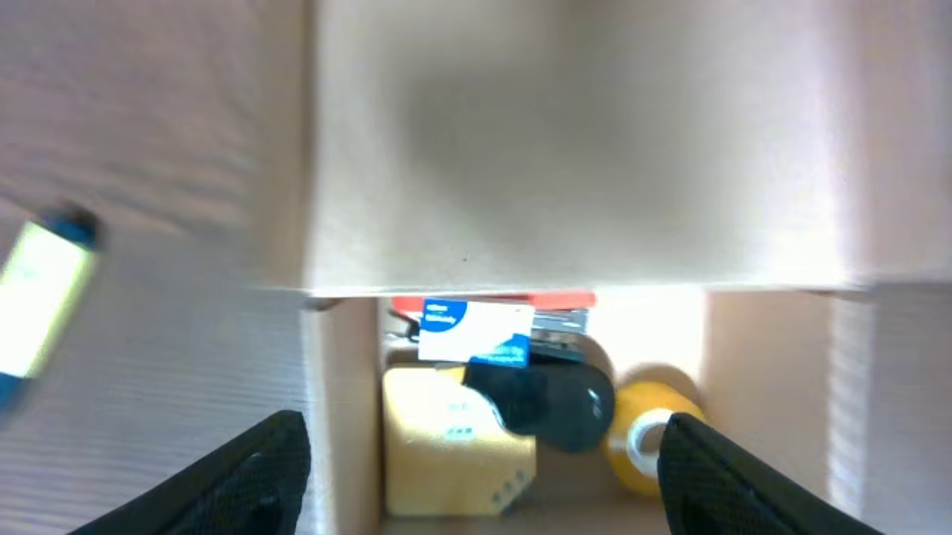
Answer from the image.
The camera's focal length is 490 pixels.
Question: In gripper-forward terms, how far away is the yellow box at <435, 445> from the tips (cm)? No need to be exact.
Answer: Approx. 12 cm.

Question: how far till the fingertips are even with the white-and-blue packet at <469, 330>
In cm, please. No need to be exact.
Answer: Approx. 12 cm.

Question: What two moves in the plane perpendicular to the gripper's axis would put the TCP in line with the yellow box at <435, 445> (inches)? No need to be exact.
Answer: Left 1 in, down 5 in.

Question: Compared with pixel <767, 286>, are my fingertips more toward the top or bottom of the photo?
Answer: Bottom.

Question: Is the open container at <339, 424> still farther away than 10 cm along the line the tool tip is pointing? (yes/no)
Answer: No.

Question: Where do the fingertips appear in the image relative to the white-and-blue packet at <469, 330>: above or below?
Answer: Below.

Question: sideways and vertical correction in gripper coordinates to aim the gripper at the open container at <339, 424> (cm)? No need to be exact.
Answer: Left 5 cm, down 6 cm.

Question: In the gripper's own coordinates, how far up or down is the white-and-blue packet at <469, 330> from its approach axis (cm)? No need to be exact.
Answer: Down 5 cm.

